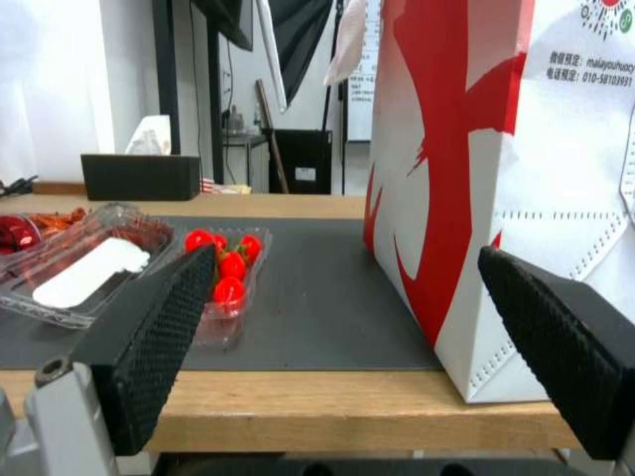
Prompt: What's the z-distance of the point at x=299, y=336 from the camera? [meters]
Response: About 0.256 m

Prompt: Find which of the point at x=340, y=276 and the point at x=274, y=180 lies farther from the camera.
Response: The point at x=274, y=180

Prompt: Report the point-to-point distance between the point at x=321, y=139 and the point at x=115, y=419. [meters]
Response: About 2.744 m

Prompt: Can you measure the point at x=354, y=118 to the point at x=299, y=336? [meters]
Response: About 2.404 m

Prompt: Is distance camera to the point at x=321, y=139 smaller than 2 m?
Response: No

